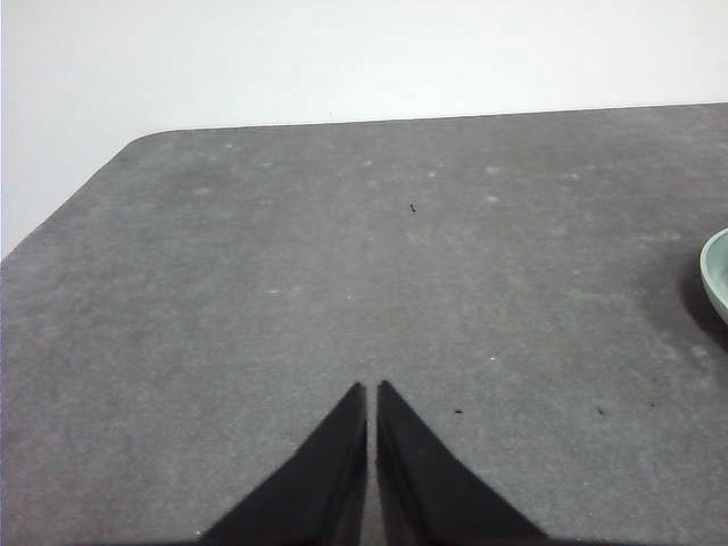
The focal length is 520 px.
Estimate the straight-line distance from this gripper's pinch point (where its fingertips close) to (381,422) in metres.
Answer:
0.021

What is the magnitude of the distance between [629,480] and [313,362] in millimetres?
172

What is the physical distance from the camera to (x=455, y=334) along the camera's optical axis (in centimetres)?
32.2

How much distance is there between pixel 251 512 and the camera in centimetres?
7.3

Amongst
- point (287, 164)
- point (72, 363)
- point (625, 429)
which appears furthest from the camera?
point (287, 164)

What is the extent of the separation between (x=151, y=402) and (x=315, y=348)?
3.74 inches

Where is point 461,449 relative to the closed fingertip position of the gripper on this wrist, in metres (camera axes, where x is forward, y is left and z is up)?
(0.128, -0.042, -0.056)

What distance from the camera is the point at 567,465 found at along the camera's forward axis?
0.242m

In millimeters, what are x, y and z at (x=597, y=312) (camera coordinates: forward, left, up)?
(337, -146, -25)

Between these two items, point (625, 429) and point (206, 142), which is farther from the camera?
point (206, 142)

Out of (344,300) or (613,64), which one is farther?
(613,64)

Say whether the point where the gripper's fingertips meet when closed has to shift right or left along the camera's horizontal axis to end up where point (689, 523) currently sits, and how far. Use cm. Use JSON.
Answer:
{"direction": "right", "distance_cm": 13.2}

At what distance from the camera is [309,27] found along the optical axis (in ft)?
2.054

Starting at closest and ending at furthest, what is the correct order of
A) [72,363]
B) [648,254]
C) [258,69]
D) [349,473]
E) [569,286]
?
[349,473], [72,363], [569,286], [648,254], [258,69]

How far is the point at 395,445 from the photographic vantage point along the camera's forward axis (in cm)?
9.1

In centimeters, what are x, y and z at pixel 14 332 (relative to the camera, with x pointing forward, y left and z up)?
(34.0, 23.5, -3.9)

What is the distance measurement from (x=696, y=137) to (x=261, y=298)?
538mm

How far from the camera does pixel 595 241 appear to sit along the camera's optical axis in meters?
0.411

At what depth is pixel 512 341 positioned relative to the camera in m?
0.315

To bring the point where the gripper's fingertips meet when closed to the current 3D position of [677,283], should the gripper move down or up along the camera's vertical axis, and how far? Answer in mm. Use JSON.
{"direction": "up", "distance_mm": 23}

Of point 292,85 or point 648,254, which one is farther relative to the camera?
point 292,85

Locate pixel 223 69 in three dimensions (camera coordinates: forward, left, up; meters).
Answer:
(0.647, 0.186, 0.254)

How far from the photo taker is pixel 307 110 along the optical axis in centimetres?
67.8

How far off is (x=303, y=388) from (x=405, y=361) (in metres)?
0.061

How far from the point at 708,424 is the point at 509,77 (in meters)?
0.527

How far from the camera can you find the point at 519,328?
0.325 meters

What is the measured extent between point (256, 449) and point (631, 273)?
283mm
